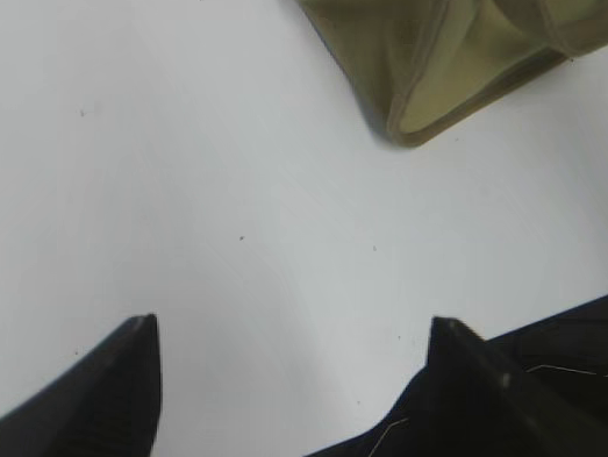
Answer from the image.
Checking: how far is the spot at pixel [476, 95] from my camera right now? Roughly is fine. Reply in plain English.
In this image, the depth of the spot at pixel [476, 95] is roughly 15 inches.
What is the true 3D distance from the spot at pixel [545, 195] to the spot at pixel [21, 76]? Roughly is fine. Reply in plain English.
The actual distance between the spot at pixel [545, 195] and the spot at pixel [21, 76] is close to 14 inches.
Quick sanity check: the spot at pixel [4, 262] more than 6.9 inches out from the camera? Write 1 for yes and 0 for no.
1
